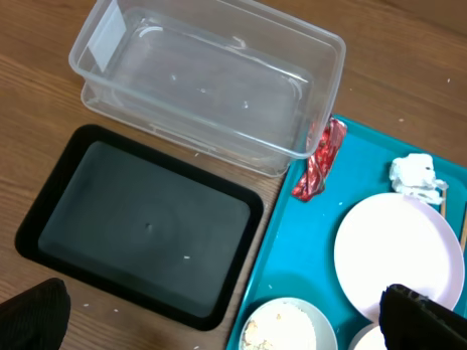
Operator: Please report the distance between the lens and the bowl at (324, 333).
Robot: 406 mm
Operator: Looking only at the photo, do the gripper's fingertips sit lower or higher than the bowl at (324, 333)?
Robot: higher
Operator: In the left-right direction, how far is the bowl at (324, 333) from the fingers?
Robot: right 123 mm
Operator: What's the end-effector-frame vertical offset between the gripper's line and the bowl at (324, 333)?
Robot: down 276 mm
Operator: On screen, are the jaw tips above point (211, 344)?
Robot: yes
